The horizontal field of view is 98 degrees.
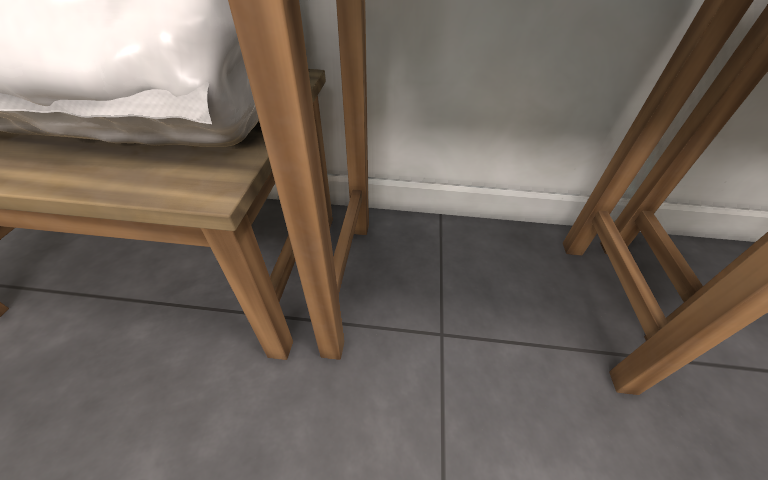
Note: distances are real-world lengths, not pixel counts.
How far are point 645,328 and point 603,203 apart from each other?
0.29m

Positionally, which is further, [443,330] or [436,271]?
[436,271]

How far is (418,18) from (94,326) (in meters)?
0.92

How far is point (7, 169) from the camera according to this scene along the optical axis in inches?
16.39

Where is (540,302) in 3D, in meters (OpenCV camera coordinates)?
(0.362, 0.145, 0.773)

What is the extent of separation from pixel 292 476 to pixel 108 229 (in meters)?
0.46

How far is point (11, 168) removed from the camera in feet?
1.37

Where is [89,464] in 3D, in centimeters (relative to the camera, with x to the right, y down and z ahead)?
(-47.4, 36.1, 53.8)

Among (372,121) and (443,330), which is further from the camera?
(372,121)

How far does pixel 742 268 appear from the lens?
420 millimetres

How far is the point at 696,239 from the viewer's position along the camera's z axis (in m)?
0.93

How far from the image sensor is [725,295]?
438 mm

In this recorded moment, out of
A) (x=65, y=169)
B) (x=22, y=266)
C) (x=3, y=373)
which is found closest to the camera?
(x=65, y=169)

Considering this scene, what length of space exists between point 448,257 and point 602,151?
0.45m

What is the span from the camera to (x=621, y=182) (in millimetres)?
710

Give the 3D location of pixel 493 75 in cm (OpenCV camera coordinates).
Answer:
(23.3, -35.0, 71.1)

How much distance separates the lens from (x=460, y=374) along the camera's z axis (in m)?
0.65

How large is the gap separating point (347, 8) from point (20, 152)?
1.660 ft

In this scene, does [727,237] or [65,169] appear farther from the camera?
[727,237]

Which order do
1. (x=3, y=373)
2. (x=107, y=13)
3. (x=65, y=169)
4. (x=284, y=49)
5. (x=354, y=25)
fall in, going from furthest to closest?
(x=3, y=373), (x=354, y=25), (x=65, y=169), (x=107, y=13), (x=284, y=49)

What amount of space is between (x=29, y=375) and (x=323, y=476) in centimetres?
59.7

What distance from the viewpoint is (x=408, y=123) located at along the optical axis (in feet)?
2.65

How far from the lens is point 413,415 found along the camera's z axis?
1.964 ft
